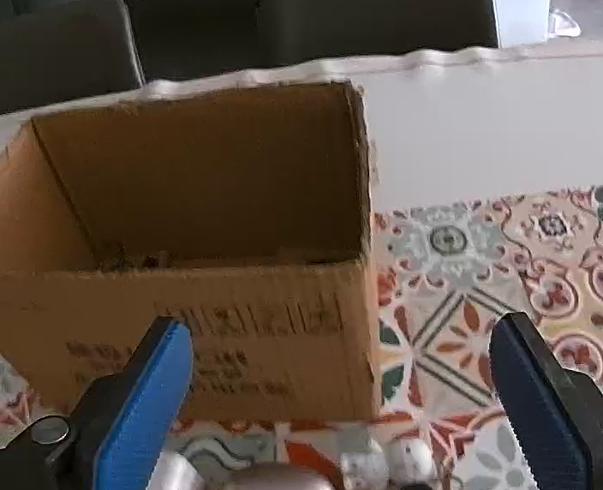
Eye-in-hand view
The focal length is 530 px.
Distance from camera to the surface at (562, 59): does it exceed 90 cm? no
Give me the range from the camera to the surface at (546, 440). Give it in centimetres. approx. 8.3 cm
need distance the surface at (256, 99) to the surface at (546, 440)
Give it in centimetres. approx. 27.5 cm
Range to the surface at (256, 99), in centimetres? approx. 31.7 cm
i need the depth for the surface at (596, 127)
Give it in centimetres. approx. 49.2 cm
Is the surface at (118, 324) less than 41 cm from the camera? yes
